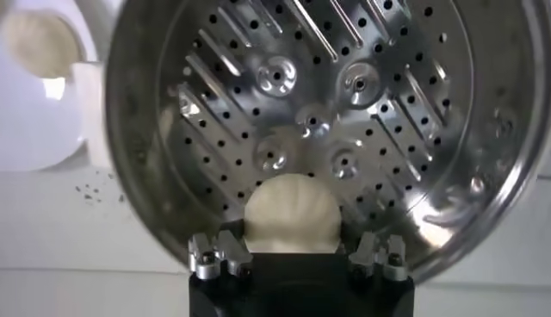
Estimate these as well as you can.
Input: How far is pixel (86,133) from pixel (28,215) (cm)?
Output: 37.3 cm
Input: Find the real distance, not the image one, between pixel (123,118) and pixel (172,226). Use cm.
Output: 9.9 cm
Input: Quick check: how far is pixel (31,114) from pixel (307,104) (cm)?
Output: 39.8 cm
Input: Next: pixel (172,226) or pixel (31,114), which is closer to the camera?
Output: pixel (172,226)
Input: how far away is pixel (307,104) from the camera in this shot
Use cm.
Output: 25.4 cm
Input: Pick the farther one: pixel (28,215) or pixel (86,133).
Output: pixel (28,215)
